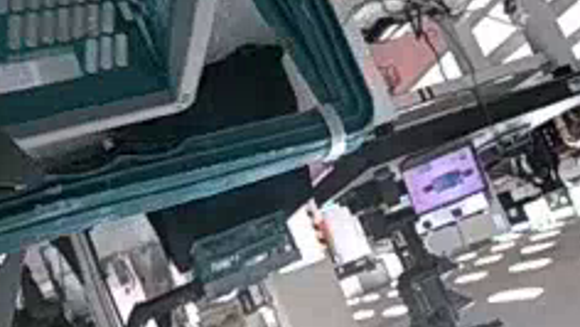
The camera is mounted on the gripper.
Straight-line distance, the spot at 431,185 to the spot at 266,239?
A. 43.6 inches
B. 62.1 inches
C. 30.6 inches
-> C.
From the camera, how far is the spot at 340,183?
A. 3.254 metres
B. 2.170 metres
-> B.
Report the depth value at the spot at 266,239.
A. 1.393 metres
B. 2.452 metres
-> B.
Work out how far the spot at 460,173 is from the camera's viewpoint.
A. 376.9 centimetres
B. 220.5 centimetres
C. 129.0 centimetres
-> B.
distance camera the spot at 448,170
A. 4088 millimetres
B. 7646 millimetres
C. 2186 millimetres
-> C.
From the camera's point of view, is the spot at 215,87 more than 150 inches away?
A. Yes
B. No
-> B.
